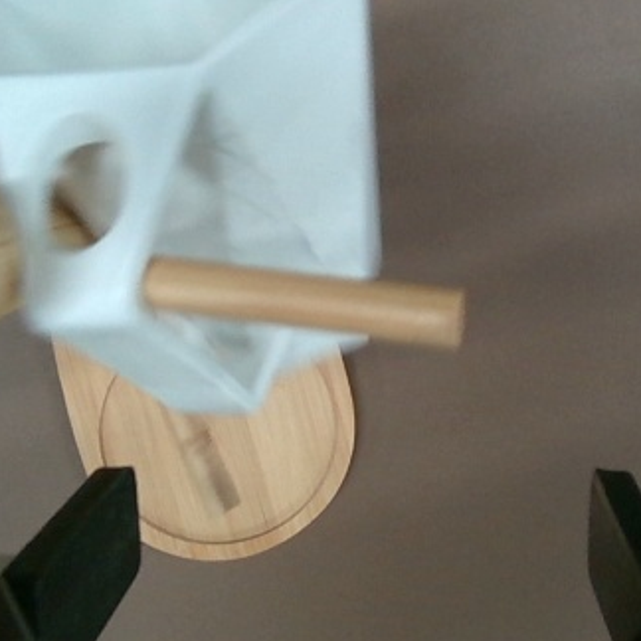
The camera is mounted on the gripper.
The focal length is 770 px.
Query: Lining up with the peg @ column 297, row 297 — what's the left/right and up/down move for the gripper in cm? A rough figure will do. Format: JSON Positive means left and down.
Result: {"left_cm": 1, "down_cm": -5}
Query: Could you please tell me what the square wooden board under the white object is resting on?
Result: The board is rounded, not square; it's on a plain brownish-grey surface.
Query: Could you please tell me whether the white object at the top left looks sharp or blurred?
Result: It looks blurred.
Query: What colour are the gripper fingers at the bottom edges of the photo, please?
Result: The gripper fingers are black.
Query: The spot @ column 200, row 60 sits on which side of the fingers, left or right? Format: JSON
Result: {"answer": "left"}
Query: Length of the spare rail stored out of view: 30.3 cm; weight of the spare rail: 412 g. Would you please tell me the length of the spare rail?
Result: The spare rail is 30.3 cm long.
